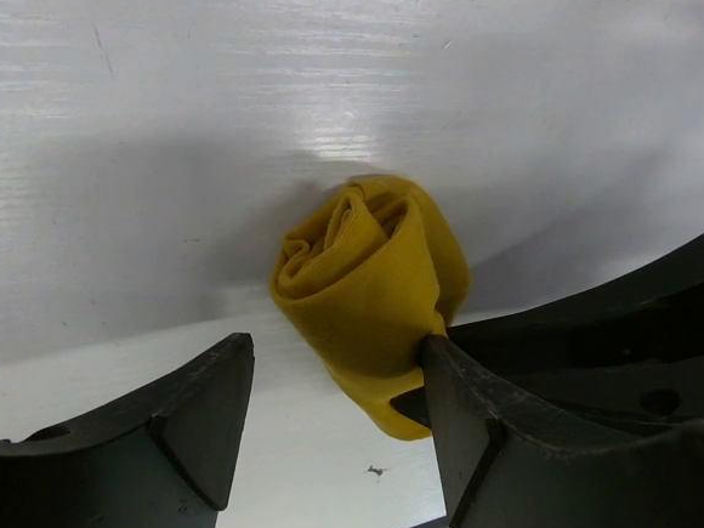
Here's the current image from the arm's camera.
Query: I need to know whether the yellow sock is less than 6 cm from the hand's fingertips. Yes or no?
Result: yes
